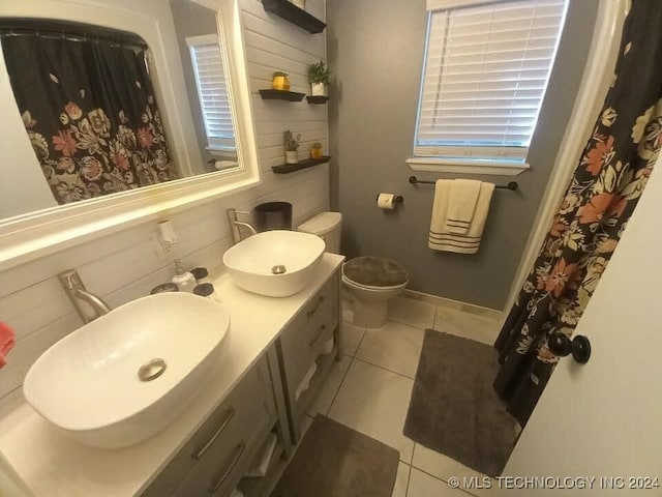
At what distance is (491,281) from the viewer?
1922 millimetres

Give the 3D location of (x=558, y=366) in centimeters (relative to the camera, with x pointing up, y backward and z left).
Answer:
(-32, -72, -62)

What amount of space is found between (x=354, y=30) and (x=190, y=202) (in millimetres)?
1513

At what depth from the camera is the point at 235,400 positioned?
2.57 ft

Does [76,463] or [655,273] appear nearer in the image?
[655,273]

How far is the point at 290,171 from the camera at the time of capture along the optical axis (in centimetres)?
155

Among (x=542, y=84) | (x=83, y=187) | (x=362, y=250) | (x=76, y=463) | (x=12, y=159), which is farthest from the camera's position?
(x=362, y=250)

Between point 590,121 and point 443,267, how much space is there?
1.15 metres

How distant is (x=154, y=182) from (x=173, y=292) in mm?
448

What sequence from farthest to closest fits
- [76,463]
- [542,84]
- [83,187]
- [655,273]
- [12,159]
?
1. [542,84]
2. [83,187]
3. [12,159]
4. [76,463]
5. [655,273]

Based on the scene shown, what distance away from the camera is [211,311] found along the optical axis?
2.66 feet

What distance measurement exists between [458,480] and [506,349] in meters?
0.74

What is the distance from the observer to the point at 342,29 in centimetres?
170

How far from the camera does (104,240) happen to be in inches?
32.9

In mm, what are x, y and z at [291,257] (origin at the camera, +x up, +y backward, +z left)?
(-44, -1313, 198)

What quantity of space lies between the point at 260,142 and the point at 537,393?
1.82 metres

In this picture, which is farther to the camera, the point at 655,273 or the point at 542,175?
the point at 542,175

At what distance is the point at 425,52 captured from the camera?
1.56m

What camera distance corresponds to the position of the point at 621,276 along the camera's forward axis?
534 millimetres

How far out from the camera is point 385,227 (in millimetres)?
2100

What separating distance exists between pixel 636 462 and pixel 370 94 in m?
1.93

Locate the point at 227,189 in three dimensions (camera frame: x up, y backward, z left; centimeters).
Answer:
(27, -123, 49)
